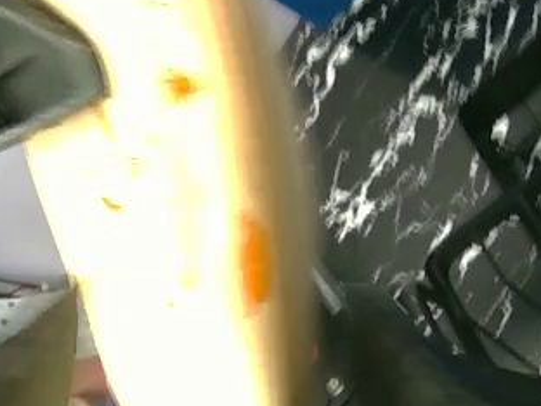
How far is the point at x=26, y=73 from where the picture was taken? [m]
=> approximately 0.219 metres
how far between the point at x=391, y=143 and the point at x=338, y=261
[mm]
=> approximately 124 millimetres
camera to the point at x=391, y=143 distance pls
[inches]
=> approximately 25.9 inches
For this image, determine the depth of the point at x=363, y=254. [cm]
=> approximately 64.7 centimetres
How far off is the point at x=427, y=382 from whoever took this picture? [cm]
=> approximately 10.2 centimetres
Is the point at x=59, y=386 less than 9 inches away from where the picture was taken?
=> yes
